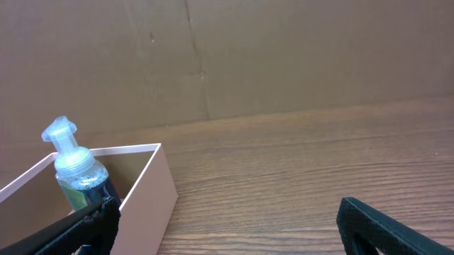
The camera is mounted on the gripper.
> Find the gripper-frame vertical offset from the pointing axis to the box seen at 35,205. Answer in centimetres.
down by 16.8 centimetres
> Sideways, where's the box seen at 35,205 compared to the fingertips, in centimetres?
left by 27.2 centimetres
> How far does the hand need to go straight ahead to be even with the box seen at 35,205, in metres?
about 0.175 metres
